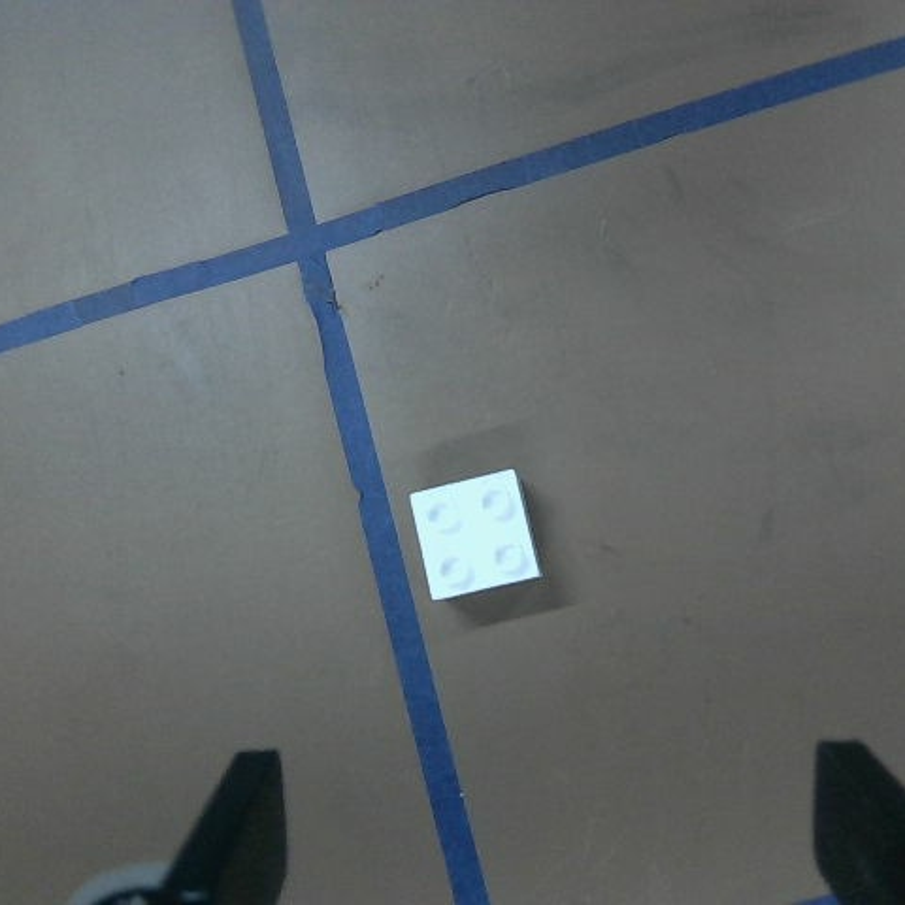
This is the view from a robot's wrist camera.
To aim the arm at the block, jog it 1.4 centimeters left and 2.7 centimeters up.
The scene depth at the block is 25.2 centimeters.
